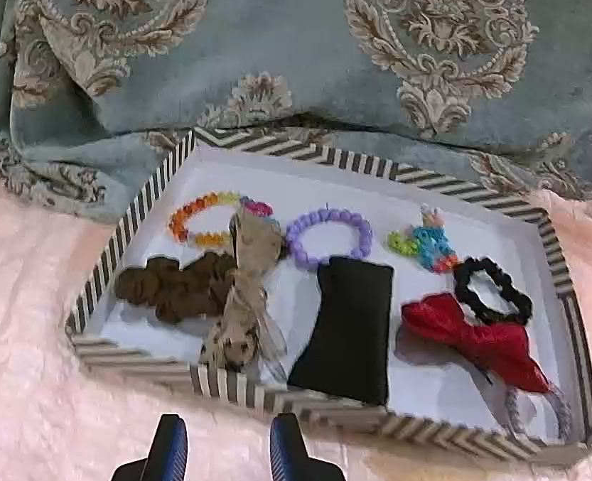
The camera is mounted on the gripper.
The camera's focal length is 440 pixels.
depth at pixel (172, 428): 10.3 cm
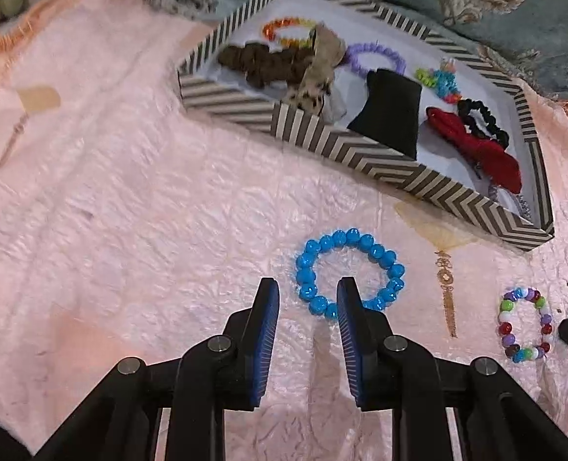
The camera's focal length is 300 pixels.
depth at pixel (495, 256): 19.9 cm
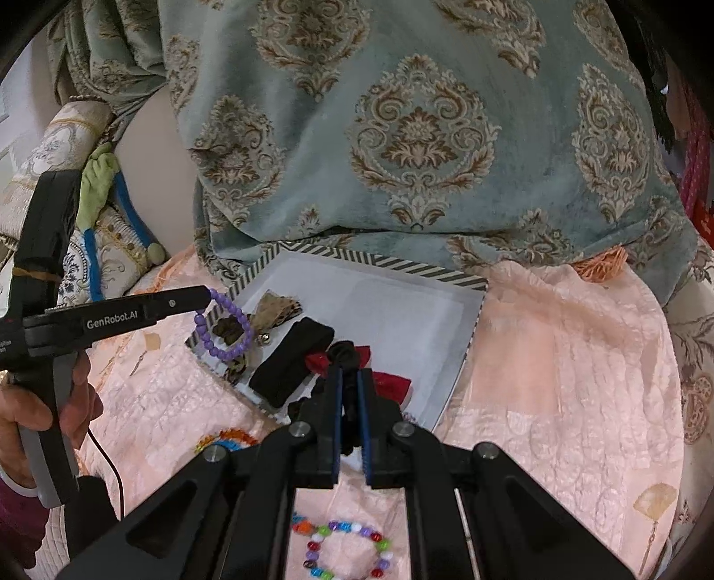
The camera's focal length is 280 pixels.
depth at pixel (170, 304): 16.2 cm
